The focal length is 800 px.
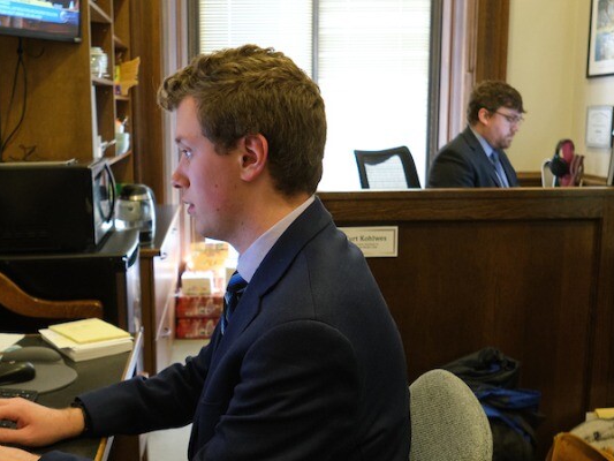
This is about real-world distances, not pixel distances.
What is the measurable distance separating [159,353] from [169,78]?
2.01m

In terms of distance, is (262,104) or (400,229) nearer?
(262,104)

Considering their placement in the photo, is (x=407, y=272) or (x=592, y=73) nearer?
(x=407, y=272)

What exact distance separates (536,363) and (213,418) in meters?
1.79

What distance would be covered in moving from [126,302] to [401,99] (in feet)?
10.3

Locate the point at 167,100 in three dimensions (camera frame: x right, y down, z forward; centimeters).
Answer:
(-22, -21, 126)

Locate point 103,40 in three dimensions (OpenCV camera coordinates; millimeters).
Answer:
(-979, -911, 3758)

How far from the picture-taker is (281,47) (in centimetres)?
498

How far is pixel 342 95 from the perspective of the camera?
504cm

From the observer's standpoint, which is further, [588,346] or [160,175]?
[160,175]

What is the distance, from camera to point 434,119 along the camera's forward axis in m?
5.10

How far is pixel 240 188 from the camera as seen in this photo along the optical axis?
120 cm

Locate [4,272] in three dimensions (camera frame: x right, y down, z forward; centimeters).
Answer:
(-90, 12, 229)

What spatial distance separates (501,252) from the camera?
260 centimetres

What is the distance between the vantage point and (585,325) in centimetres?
267

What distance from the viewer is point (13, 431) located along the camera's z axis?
116 cm

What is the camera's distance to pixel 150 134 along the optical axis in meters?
4.54

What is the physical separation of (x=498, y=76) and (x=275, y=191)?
154 inches

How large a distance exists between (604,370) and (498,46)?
8.59 ft

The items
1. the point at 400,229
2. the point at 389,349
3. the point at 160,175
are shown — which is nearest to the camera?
the point at 389,349

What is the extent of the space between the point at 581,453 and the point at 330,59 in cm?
370

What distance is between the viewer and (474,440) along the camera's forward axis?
3.58ft

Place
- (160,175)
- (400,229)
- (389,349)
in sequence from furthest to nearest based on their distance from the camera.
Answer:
(160,175), (400,229), (389,349)
